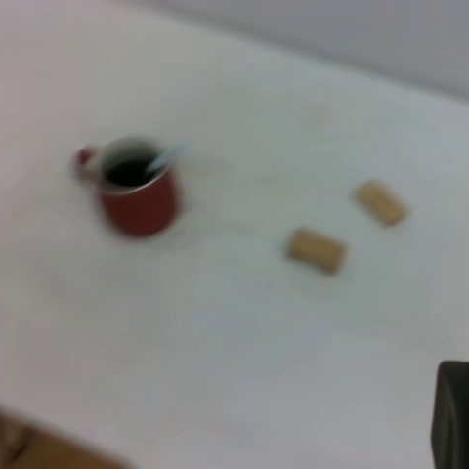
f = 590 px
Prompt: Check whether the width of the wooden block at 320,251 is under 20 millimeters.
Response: No

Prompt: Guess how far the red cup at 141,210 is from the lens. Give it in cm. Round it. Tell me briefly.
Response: The camera is separated from the red cup at 141,210 by 65 centimeters.

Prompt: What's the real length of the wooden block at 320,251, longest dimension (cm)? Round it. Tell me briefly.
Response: A ruler laid along the wooden block at 320,251 would read about 6 centimeters.

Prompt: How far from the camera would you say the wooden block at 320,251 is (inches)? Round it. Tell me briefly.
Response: From where the picture was taken, the wooden block at 320,251 is about 25 inches away.

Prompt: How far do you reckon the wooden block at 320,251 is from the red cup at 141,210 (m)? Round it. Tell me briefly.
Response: The distance from the wooden block at 320,251 to the red cup at 141,210 is 0.20 meters.

